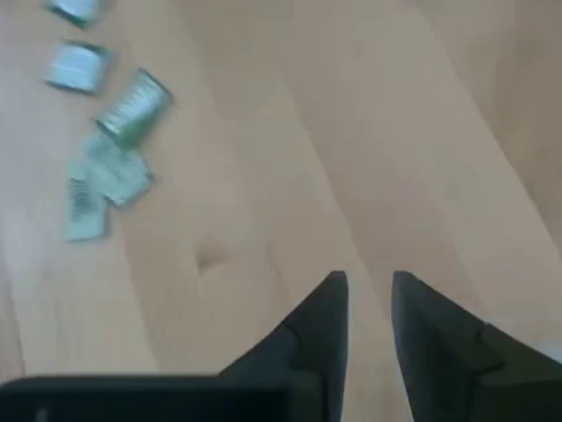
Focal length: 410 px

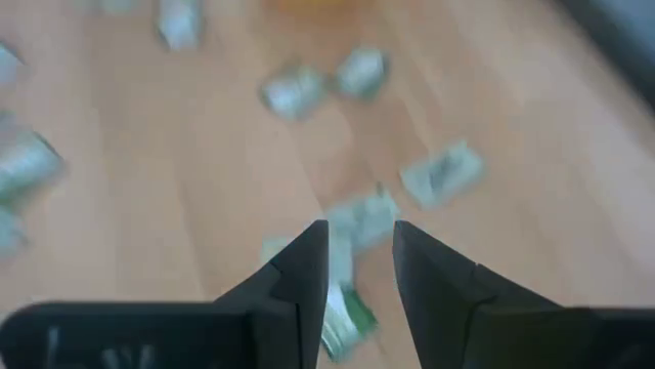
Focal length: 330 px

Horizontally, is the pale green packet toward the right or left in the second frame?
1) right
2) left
1) right
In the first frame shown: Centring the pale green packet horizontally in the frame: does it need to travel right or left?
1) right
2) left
1) right
